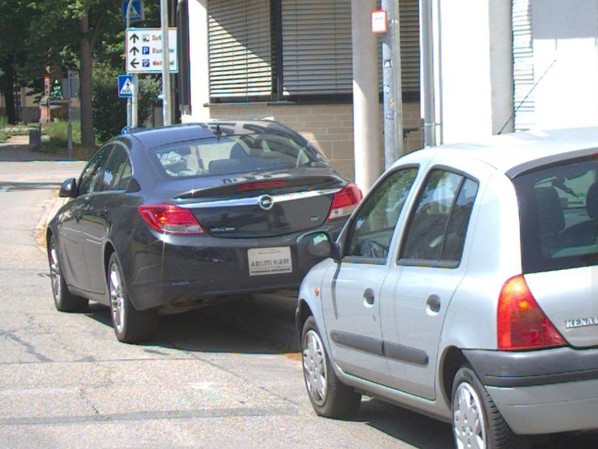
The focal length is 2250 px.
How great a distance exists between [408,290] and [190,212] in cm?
505

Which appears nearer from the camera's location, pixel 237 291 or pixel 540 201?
pixel 540 201

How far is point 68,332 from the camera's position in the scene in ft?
55.5

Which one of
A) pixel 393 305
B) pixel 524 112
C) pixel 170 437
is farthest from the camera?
pixel 524 112

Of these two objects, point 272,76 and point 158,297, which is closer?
point 158,297

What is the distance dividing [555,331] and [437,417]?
128 cm

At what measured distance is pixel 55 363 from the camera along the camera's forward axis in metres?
14.8

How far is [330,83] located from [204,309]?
1694cm

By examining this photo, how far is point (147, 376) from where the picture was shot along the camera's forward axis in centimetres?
1397

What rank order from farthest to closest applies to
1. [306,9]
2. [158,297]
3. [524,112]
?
[306,9], [524,112], [158,297]

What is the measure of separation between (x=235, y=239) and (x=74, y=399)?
2.56 metres

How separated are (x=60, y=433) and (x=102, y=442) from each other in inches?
21.6

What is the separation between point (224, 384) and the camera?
1358 cm

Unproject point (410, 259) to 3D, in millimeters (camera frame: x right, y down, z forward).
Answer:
(496, 157, 10139)

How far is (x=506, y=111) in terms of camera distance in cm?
1888

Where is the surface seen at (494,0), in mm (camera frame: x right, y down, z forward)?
(1652, -1883, 19164)

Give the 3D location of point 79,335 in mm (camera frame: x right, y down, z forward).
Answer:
(-1643, 826, 16832)

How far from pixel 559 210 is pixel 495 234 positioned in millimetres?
361

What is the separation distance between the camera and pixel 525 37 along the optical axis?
1886 cm

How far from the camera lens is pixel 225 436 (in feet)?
36.7

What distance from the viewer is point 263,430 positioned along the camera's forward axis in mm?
11510

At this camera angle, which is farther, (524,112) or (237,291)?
(524,112)

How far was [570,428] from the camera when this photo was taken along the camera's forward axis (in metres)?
8.88
